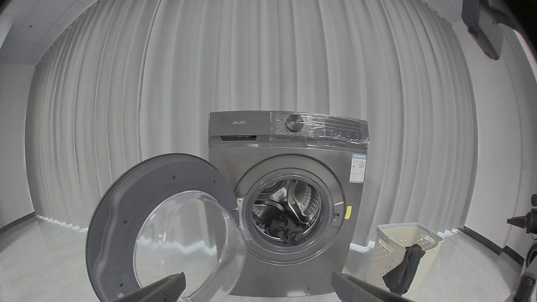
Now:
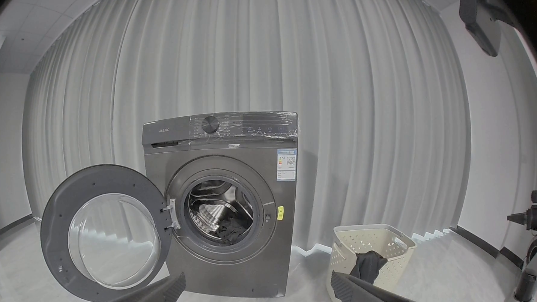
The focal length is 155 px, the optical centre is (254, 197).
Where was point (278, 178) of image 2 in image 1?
[351, 180]
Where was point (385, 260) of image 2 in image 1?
[423, 252]
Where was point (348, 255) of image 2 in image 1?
[397, 248]
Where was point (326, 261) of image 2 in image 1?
[360, 259]
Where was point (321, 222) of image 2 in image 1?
hidden
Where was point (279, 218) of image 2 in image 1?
[347, 217]
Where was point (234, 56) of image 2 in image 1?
[277, 55]
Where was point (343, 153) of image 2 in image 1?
[377, 158]
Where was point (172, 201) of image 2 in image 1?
[240, 200]
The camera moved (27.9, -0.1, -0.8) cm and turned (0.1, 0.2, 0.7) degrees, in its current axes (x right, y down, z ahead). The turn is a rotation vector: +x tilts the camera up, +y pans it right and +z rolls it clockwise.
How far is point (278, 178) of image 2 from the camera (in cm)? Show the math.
In image 1: (351, 180)
Lens distortion: too large to triangulate
Depth by eye ≈ 54.0 cm
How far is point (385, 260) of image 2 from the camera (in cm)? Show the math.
In image 1: (423, 252)
Lens distortion: too large to triangulate
Depth by eye ≈ 47.8 cm
